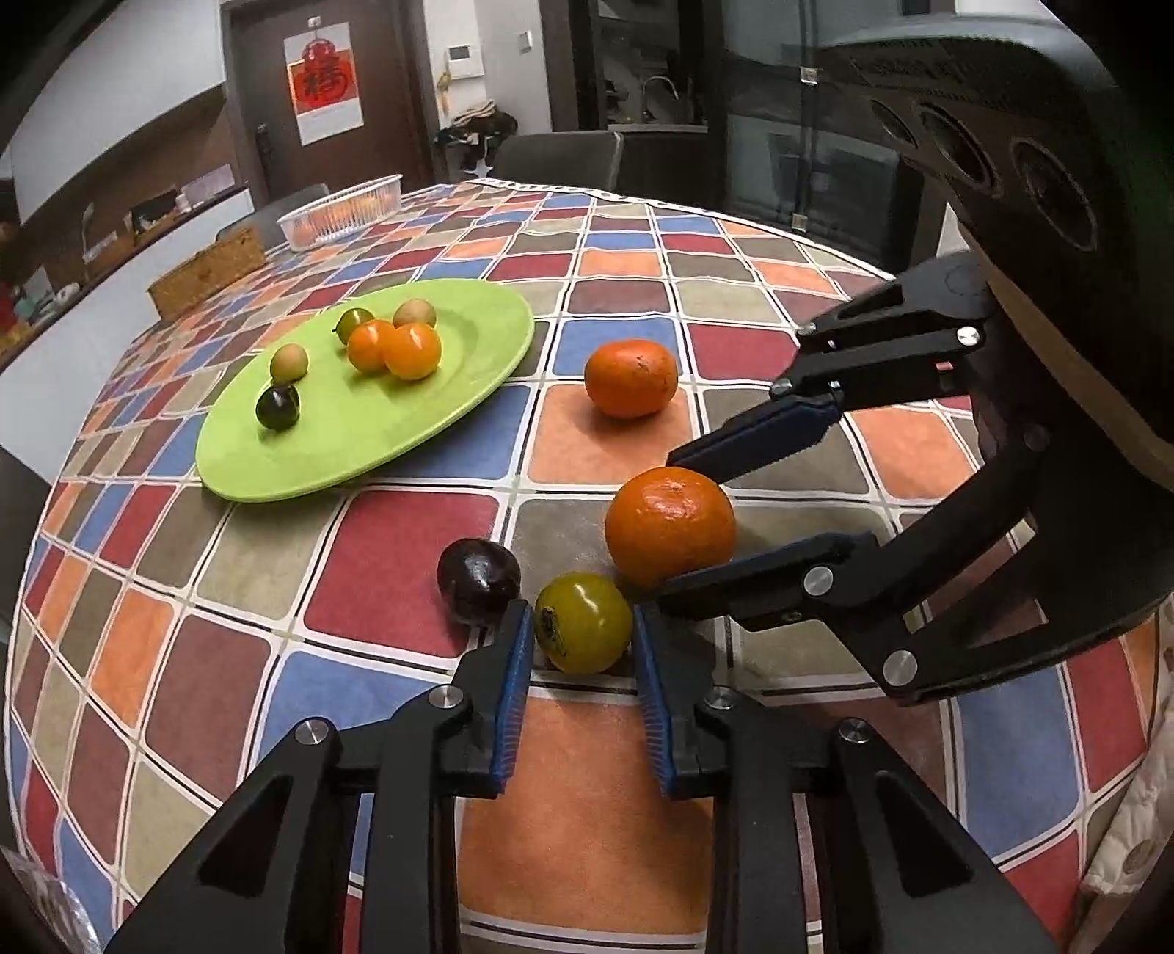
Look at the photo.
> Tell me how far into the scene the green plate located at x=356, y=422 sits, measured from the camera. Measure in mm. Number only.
212
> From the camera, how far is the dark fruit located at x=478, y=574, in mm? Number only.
127
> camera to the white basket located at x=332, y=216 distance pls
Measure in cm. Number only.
60.2
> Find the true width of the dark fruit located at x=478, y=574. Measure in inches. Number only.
1.0
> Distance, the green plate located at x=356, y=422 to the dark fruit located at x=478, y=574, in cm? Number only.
13.7
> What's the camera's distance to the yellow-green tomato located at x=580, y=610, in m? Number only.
0.115
